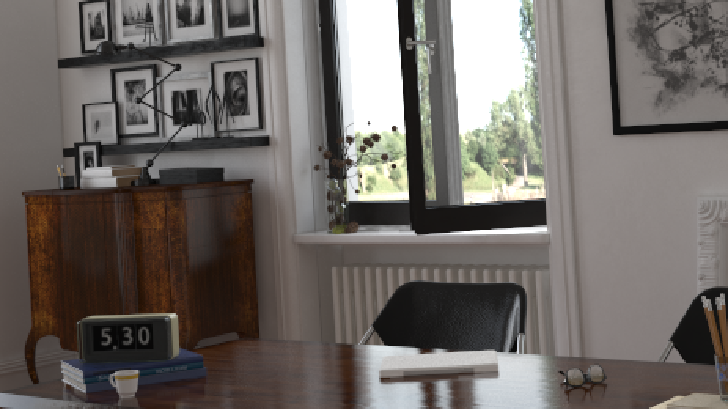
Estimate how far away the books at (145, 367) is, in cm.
399.1
